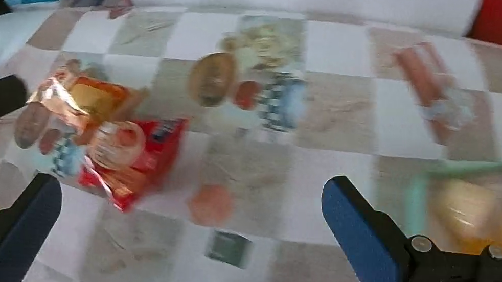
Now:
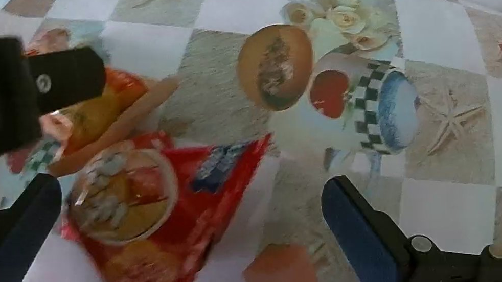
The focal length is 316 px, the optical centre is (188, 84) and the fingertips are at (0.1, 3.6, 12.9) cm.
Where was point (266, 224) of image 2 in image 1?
[201, 173]
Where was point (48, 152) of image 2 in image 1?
[68, 139]
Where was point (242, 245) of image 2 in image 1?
[185, 185]
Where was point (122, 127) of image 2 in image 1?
[116, 115]
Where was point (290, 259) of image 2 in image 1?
[217, 194]
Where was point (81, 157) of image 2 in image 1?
[93, 132]
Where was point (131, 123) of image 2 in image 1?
[122, 114]
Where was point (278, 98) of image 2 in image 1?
[211, 99]
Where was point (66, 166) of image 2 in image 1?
[84, 139]
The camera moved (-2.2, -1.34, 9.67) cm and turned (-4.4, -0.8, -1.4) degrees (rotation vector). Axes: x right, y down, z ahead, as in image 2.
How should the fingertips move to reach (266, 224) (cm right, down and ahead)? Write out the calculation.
Match in image 1: (201, 173)
Lens distortion: too large to triangulate
Estimated depth ~ 12.0 cm
Right of the camera ~ 3.3 cm
Down from the camera ~ 5.9 cm
Offset = (right, down, depth) - fingertips = (3.3, 5.9, 12.0) - (0.1, 3.6, 12.9) = (3.2, 2.3, -0.9) cm
Would closing now pinch that exact spot? no
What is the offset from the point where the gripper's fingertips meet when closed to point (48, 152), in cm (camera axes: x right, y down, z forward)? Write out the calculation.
Match in image 1: (68, 139)
Lens distortion: noticeable, but triangulation still works here
Without the rotation = (68, 139) rotated by (4.4, 0.8, 1.4) degrees = (73, 111)
Shift in y = 111 - 152 = -41 px
Pixels from centre = 111 - 84 = 27 px
Depth = (focal length * move down - pixels from centre * move ahead) / shift = (316 * (-1.34) - 27 * 9.67) / (-41) = (-423.44 - 261.09) / (-41) = -684.53 / (-41) = 16.7 cm
Right of the camera ~ -8.1 cm
Down from the camera ~ 3.9 cm
Offset = (right, down, depth) - fingertips = (-8.1, 3.9, 16.7) - (0.1, 3.6, 12.9) = (-8.2, 0.3, 3.8) cm
Would closing now pinch that exact spot? no
